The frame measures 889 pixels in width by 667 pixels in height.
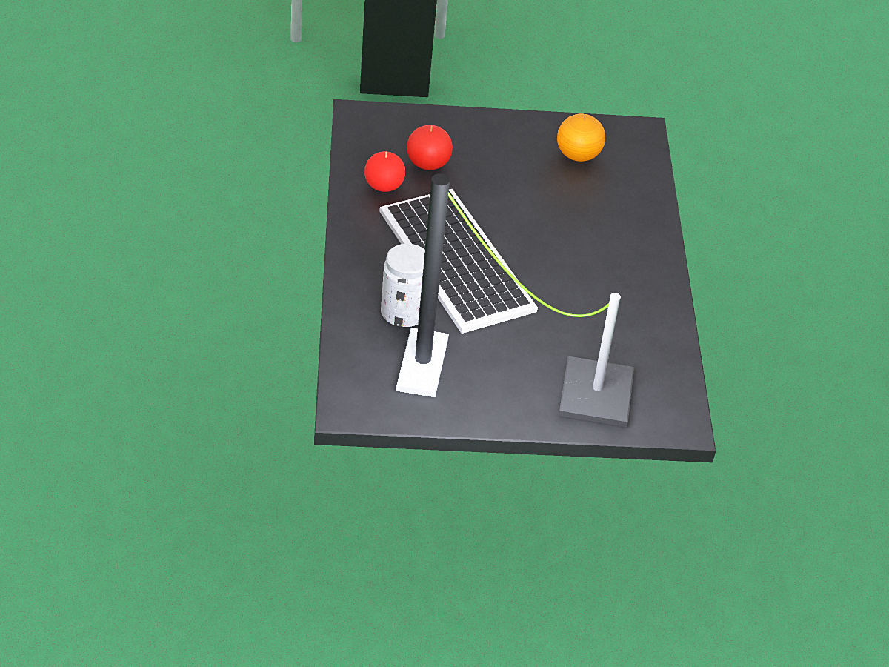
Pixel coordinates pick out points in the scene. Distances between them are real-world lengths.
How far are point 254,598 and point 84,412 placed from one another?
596 mm

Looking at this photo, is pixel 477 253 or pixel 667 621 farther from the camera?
pixel 667 621

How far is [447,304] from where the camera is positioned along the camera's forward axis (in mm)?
2779

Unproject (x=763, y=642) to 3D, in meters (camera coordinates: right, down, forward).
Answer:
(0.609, 0.591, 3.471)

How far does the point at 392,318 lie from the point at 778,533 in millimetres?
1270

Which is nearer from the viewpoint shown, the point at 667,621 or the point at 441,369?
the point at 441,369

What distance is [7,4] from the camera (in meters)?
4.754

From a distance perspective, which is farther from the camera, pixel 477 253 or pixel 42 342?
pixel 42 342

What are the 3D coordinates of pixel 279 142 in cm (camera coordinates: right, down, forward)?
(-40.2, -46.6, 443.5)

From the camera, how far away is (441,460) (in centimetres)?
373.8

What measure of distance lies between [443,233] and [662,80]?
2361 millimetres

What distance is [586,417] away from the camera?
2.639 m

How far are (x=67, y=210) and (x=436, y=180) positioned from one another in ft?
6.402

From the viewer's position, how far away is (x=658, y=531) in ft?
11.967

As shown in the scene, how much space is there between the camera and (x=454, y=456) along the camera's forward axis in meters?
3.748

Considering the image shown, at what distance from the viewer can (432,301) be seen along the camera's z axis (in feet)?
8.503

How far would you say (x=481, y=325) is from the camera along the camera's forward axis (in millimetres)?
2760

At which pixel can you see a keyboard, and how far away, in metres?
(463,266), 2.838 metres
